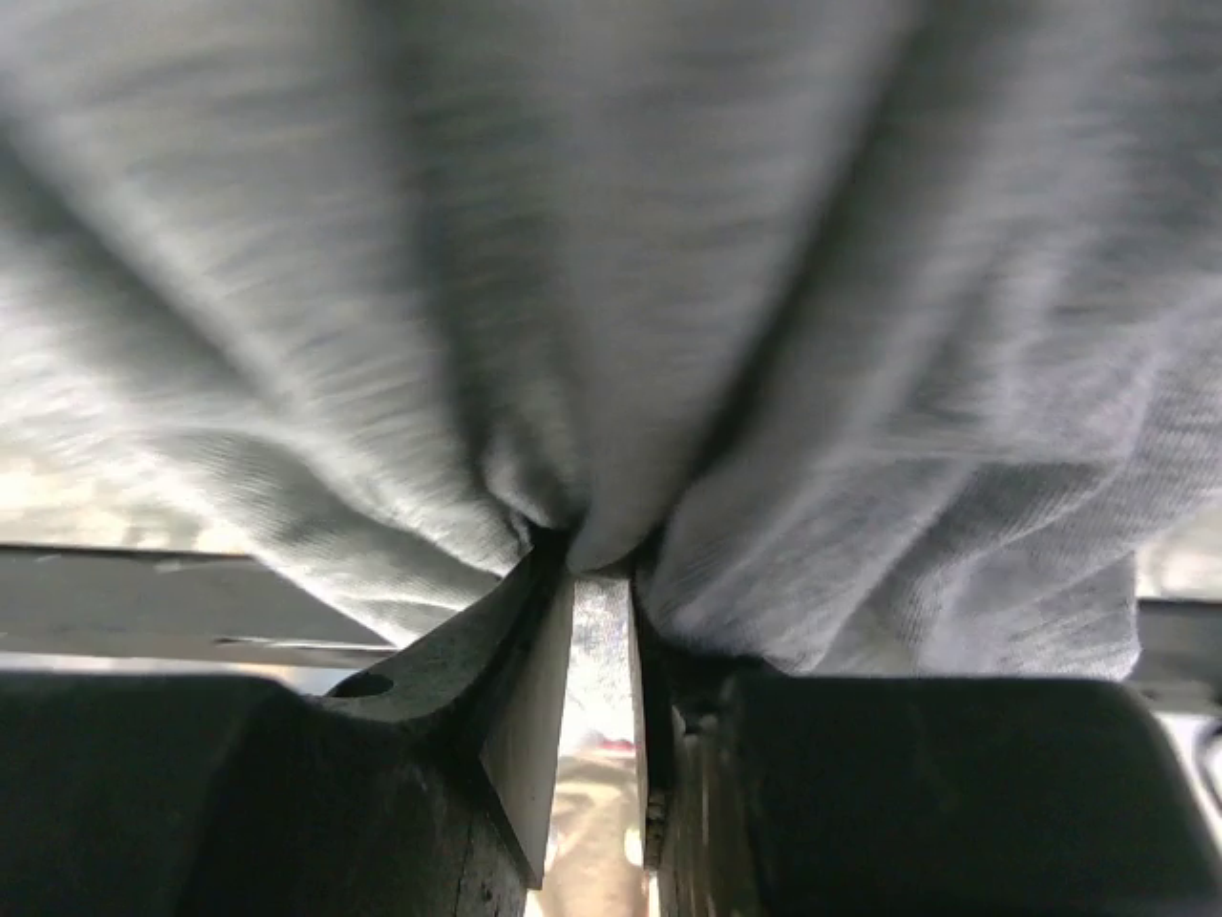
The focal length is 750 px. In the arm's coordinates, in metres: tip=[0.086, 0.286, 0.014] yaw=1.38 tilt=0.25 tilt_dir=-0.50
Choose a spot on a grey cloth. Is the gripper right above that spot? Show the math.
Grey cloth: at (816, 300)
Going straight down, the gripper lands at: (599, 548)
Gap right in the picture ~ 0.028 m
Gap up in the picture ~ 0.072 m
Picture right, in the arm's axes = (cos(yaw), sin(yaw)) = (cos(1.38), sin(1.38)) = (0.190, 0.982)
Picture up, in the arm's axes = (-sin(yaw), cos(yaw)) = (-0.982, 0.190)
Move = gap right * picture right + gap up * picture up = 0.028 * (0.190, 0.982) + 0.072 * (-0.982, 0.190) = (-0.065, 0.041) m
Goal = tip + move = (0.086, 0.286) + (-0.065, 0.041) = (0.021, 0.327) m
Length of the move = sqrt((-0.065)**2 + 0.041**2) = 0.077 m
Lined up (within 0.02 m)? 0.077 >= 0.02, so no
